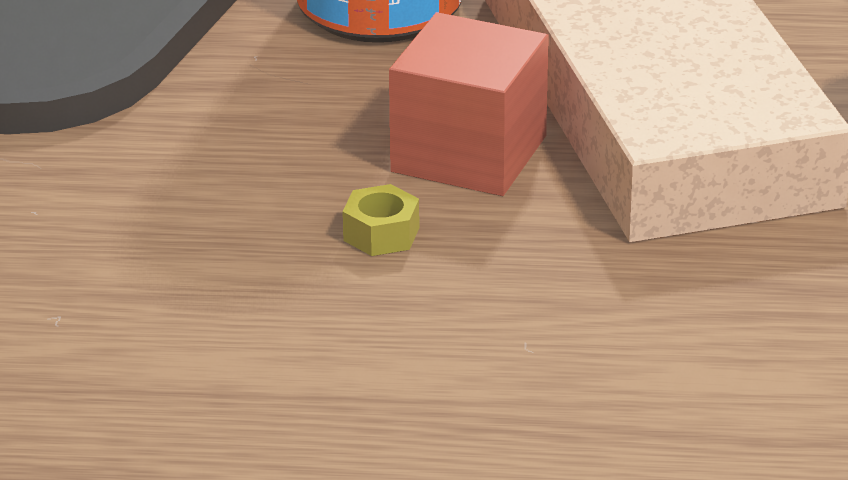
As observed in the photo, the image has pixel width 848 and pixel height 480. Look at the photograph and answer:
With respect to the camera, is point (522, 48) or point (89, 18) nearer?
point (522, 48)

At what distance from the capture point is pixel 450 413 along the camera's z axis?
0.709 metres

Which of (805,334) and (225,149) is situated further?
(225,149)

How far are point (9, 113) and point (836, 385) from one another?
0.263 meters

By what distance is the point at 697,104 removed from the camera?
783mm

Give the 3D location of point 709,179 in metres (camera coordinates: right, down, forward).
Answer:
(0.079, -0.017, 0.767)

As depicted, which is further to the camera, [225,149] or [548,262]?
[225,149]

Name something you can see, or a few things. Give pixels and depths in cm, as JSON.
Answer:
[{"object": "block", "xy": [468, 103], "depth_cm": 78.0}]

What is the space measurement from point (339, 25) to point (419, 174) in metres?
0.082

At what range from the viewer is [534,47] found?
2.602 feet

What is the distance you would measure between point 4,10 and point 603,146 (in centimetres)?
21.4

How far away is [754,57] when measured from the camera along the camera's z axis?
2.638ft

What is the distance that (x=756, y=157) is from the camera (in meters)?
0.767

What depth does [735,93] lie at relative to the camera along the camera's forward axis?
31.00 inches

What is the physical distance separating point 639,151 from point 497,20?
12.7cm

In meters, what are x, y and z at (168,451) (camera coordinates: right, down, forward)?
(-0.065, 0.053, 0.697)

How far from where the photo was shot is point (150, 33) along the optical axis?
851 millimetres

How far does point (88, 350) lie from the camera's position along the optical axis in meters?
0.732
